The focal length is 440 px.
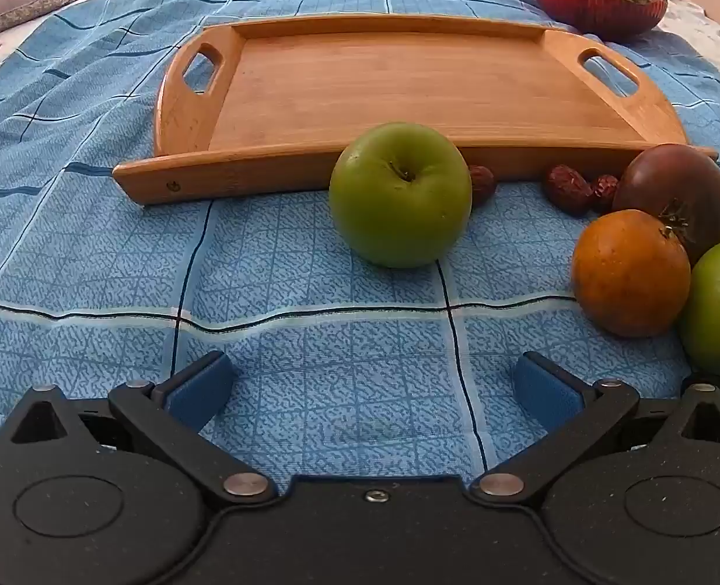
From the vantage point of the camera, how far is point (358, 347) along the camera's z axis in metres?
0.15

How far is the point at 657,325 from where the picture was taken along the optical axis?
138mm

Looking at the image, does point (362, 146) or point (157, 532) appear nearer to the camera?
point (157, 532)

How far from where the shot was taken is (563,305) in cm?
16.5

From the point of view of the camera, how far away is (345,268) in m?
0.18

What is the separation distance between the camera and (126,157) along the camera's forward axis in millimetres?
232

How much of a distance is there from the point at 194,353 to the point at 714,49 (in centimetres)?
91.9

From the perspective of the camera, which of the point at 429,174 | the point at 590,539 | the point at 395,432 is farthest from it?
the point at 429,174

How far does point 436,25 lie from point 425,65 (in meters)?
0.10

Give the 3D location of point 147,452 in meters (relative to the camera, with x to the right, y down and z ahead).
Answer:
(-0.042, 0.033, 0.075)

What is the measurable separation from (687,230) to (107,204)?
0.28m

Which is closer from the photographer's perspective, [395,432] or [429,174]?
[395,432]

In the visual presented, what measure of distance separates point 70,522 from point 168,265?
0.14m

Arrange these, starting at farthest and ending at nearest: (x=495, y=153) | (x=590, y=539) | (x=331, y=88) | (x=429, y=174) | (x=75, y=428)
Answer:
(x=331, y=88), (x=495, y=153), (x=429, y=174), (x=75, y=428), (x=590, y=539)

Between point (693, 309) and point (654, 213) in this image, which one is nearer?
point (693, 309)

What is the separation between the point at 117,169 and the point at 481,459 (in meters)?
0.20

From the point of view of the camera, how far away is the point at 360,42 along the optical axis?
33.9 centimetres

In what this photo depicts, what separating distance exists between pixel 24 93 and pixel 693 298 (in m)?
0.54

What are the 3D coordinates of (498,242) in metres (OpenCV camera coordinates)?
(0.062, -0.022, 0.188)

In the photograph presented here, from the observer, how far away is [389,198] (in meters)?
0.15

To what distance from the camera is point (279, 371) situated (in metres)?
0.15

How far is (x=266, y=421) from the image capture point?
0.14 metres

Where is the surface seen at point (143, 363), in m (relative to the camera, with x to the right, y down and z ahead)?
(-0.078, 0.027, 0.143)
